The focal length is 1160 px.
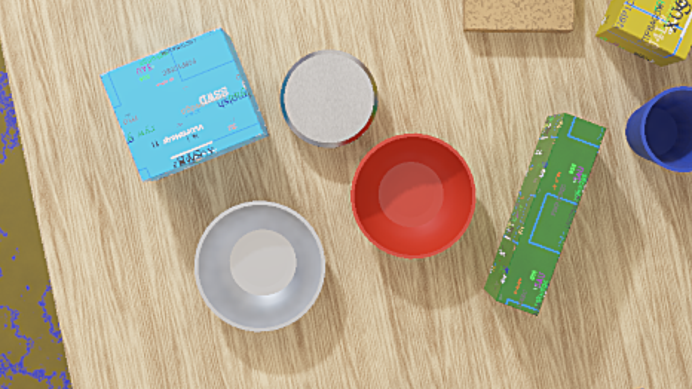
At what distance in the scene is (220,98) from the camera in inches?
37.88

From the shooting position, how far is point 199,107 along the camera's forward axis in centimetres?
96.3

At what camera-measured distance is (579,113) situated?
1.037 m

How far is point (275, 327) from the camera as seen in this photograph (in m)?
1.004

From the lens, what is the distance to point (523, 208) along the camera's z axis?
98.3cm

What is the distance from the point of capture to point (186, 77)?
962mm

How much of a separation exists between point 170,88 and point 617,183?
403 millimetres

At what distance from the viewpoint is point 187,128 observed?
0.963 m

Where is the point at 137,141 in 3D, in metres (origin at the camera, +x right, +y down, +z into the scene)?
(-0.172, -0.043, 0.964)

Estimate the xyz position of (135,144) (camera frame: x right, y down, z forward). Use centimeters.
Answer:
(-17.3, -4.1, 96.4)

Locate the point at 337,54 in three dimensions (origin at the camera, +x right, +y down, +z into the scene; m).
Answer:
(-0.007, -0.121, 1.001)

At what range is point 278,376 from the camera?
1.045 metres

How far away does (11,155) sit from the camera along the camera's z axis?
192.7 cm
